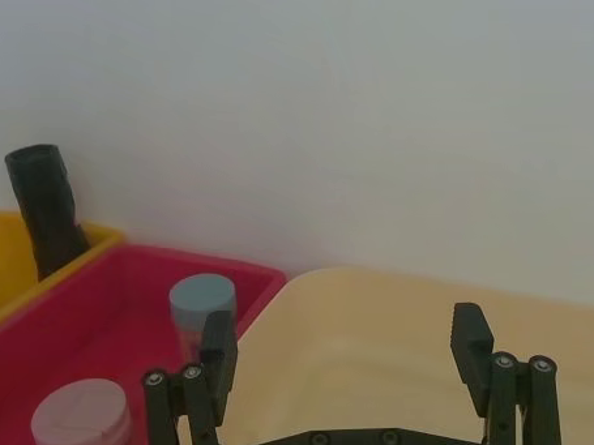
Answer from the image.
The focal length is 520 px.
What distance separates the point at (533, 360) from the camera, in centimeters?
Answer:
approx. 14.4 centimeters
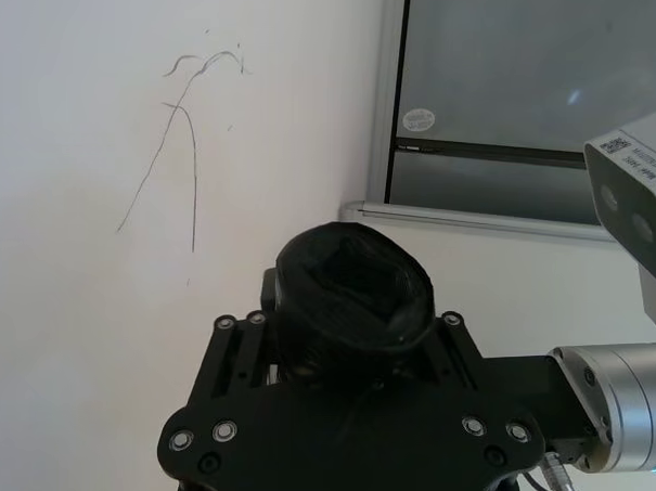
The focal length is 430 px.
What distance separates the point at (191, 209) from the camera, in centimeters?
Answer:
approx. 31.0 centimeters
